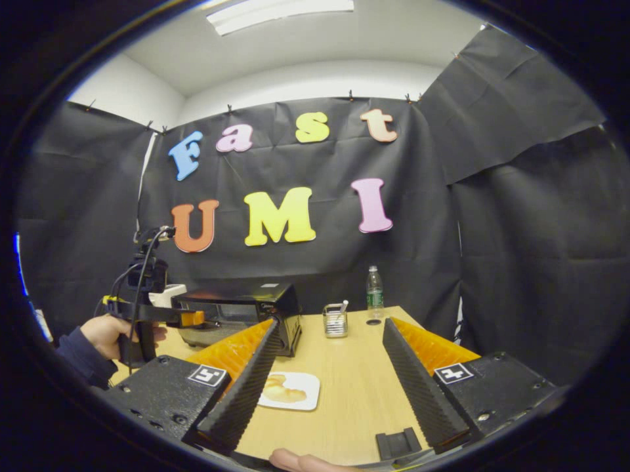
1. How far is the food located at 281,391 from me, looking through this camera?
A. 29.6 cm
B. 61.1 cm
A
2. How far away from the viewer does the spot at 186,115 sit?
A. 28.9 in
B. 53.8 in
B
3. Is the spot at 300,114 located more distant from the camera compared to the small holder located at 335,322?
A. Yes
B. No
A
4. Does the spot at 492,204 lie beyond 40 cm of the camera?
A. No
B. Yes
B
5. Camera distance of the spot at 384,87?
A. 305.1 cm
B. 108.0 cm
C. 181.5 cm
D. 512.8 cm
B
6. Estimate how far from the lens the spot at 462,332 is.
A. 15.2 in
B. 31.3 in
B
